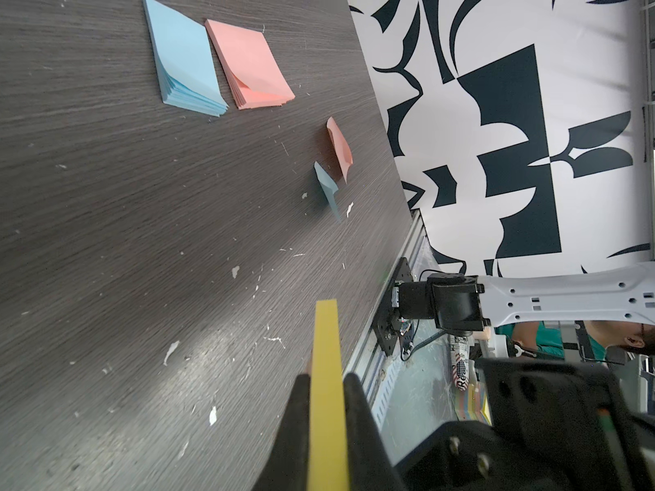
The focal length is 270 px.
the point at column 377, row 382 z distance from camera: 42.0 cm
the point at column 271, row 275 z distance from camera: 27.7 cm
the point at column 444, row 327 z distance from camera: 44.4 cm
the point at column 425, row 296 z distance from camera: 46.6 cm
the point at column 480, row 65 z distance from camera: 56.0 cm
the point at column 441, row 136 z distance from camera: 65.2 cm
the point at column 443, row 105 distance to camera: 62.0 cm
